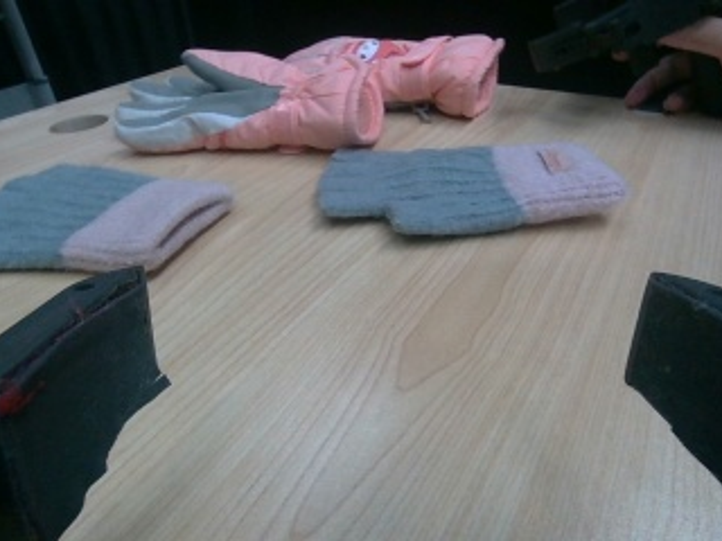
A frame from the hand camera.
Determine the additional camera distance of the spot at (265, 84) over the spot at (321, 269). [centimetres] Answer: 12.2 cm
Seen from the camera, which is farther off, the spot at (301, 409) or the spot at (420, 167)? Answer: The spot at (420, 167)
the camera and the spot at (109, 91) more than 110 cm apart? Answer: No
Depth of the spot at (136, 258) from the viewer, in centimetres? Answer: 21.9 cm
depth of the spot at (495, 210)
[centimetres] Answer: 24.3 cm
